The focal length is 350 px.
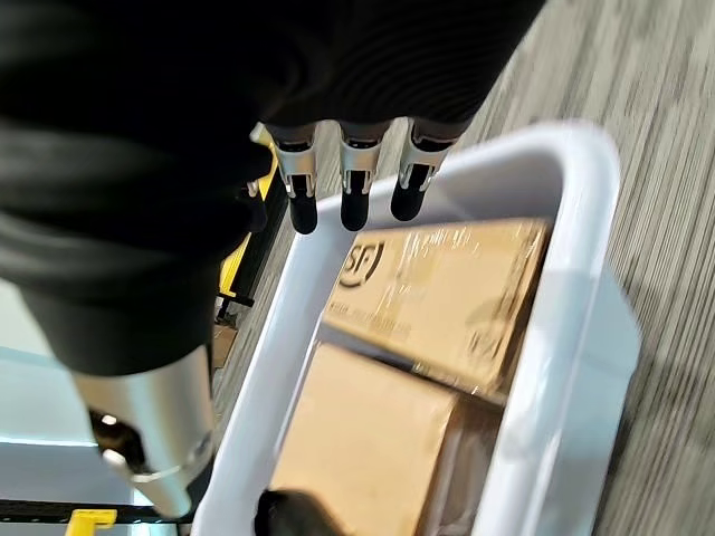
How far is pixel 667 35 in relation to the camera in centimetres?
52.0

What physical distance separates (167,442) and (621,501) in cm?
53.6

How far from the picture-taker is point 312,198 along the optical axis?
163mm

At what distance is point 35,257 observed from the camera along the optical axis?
0.154 feet

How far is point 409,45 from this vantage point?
0.064 metres

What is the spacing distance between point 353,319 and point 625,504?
376mm

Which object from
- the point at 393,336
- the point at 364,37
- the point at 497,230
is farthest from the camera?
the point at 393,336

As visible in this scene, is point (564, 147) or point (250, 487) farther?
point (250, 487)

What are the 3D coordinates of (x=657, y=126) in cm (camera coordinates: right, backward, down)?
(45.3, -50.1, -22.6)

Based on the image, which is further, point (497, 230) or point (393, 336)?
point (393, 336)

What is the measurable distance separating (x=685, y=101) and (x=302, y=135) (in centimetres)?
64.2

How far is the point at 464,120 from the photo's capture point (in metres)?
0.089

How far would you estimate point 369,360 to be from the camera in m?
0.386

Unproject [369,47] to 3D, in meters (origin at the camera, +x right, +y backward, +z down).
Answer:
(0.005, -0.063, -0.042)

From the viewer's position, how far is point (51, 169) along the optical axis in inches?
1.72

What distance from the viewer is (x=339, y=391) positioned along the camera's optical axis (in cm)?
40.9

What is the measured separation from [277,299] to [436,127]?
42.6cm

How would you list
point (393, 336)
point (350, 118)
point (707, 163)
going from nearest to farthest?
point (350, 118)
point (393, 336)
point (707, 163)

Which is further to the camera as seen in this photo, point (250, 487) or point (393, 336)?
point (250, 487)

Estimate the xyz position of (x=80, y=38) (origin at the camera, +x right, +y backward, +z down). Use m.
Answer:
(-0.029, -0.039, -0.028)

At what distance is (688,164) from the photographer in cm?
45.8

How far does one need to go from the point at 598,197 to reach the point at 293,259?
1.229 feet

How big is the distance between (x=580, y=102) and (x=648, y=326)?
1.333 ft
